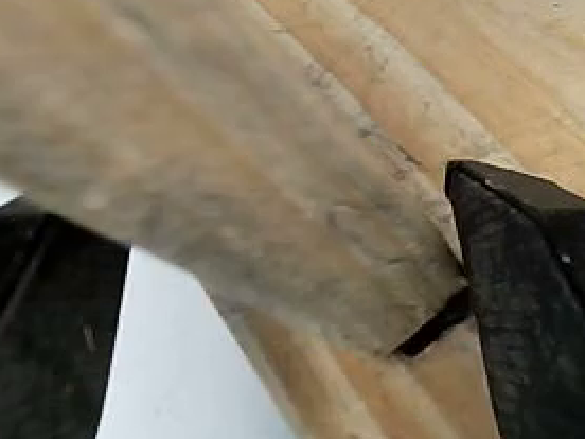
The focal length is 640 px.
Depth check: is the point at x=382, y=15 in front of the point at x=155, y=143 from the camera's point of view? No.
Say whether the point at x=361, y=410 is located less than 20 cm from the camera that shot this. Yes.
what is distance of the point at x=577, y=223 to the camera About 7.1 cm.
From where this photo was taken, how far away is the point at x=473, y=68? About 13.4 cm.
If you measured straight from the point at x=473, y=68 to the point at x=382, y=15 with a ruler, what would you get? About 3.2 cm.
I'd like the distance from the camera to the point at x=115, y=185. About 6.7 cm.
